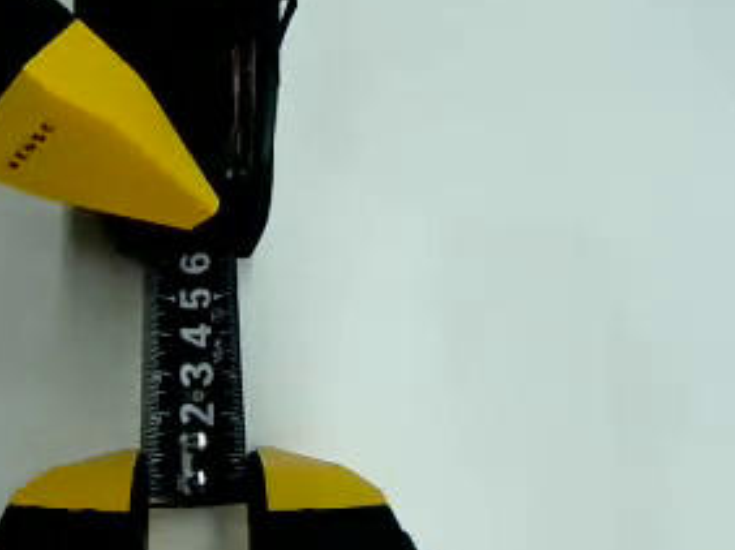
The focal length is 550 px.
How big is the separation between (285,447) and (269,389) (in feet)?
0.052

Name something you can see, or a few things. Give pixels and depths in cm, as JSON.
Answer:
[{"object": "case", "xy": [199, 45], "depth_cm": 9.5}]

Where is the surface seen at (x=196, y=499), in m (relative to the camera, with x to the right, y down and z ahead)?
(-0.034, 0.050, 0.109)

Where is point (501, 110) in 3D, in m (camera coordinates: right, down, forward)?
(0.051, -0.057, 0.193)

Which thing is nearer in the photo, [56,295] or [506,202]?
[56,295]

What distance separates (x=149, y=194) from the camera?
9.2 cm

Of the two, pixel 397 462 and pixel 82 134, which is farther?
pixel 397 462

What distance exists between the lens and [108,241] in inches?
5.72

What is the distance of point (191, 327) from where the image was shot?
122 millimetres

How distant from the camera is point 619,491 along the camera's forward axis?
0.148 m

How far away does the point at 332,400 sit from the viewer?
0.142 metres

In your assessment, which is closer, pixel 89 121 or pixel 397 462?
pixel 89 121

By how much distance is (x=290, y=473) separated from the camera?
98 mm

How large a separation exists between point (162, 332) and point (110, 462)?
36 mm

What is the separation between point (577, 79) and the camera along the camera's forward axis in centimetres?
20.9

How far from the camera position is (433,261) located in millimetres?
163

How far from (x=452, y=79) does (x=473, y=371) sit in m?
0.105

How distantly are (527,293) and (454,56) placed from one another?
0.095 meters
